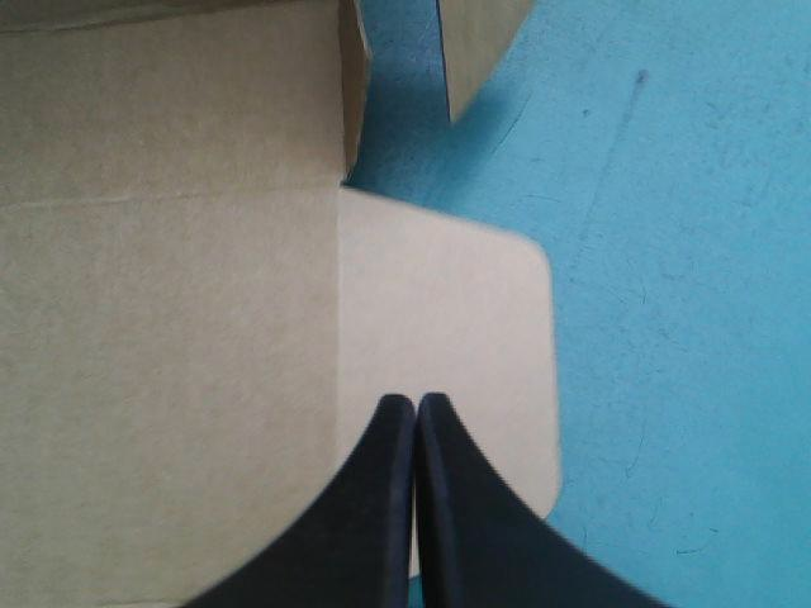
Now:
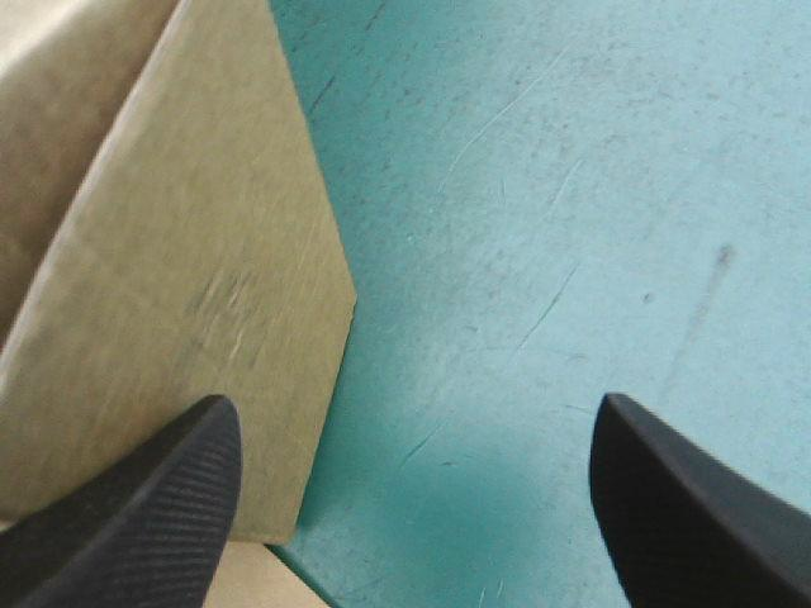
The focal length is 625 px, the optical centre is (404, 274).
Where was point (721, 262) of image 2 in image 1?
[639, 83]
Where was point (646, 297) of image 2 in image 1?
[585, 112]
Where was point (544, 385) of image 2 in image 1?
[511, 182]
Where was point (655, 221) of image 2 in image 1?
[588, 56]
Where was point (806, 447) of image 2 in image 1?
[708, 208]
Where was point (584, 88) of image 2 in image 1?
out of view
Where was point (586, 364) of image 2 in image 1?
[542, 164]
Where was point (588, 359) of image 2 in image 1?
[544, 160]
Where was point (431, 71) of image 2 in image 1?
out of view
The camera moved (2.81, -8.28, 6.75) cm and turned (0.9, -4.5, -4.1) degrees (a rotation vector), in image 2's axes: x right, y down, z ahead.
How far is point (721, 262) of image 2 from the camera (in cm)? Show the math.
In image 1: (639, 83)
Lens distortion: small
With the camera's turn undone = (639, 83) rotated by (-0.9, 4.5, 4.1) degrees = (709, 107)
Shift in y = 107 − 262 = -155 px
Pixels from centre = 107 − 274 = -167 px
Depth = (focal length × move down − pixels from centre × move ahead) / shift = (625 × (-8.28) − (-167) × 6.75) / (-155) = (-5175 − (-1127.25)) / (-155) = -4047.75 / (-155) = 26.1 cm
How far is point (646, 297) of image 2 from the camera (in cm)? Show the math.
In image 1: (585, 112)
Lens distortion: small
With the camera's turn undone = (585, 112) rotated by (-0.9, 4.5, 4.1) degrees = (650, 134)
Shift in y = 134 − 297 = -163 px
Pixels from centre = 134 − 274 = -140 px
Depth = (focal length × move down − pixels from centre × move ahead) / shift = (625 × (-8.28) − (-140) × 6.75) / (-163) = (-5175 − (-945)) / (-163) = -4230 / (-163) = 26.0 cm
